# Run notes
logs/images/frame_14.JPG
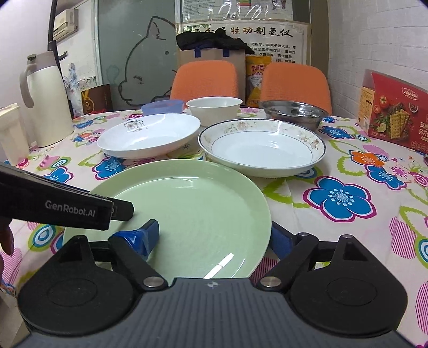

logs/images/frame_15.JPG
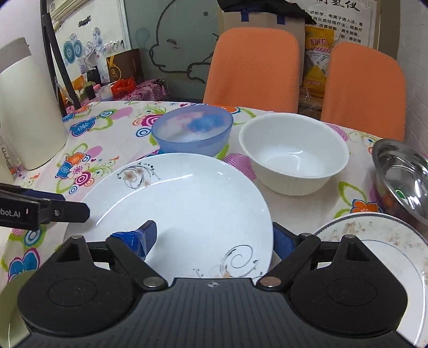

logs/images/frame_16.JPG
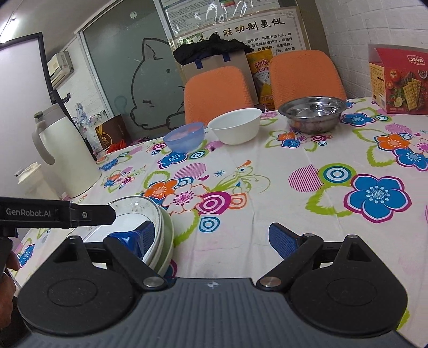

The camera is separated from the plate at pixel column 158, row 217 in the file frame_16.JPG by 21 cm.
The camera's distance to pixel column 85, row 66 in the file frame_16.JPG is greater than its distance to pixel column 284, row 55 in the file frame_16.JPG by 65 cm.
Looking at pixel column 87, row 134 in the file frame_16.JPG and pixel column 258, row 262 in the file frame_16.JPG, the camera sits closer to pixel column 258, row 262 in the file frame_16.JPG.
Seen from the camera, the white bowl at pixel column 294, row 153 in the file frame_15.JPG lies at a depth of 23 cm.
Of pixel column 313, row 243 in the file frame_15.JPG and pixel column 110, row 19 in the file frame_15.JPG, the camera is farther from pixel column 110, row 19 in the file frame_15.JPG.
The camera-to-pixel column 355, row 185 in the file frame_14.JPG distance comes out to 21 cm.
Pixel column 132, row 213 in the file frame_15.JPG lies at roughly 18 cm from the camera.
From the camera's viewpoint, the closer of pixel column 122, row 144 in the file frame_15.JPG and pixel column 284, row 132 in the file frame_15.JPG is pixel column 284, row 132 in the file frame_15.JPG.
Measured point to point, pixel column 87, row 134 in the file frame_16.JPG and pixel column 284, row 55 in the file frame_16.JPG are 211 cm apart.
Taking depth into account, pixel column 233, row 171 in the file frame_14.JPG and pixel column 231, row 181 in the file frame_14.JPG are 1 cm apart.
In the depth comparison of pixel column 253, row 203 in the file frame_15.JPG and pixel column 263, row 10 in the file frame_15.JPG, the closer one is pixel column 253, row 203 in the file frame_15.JPG.
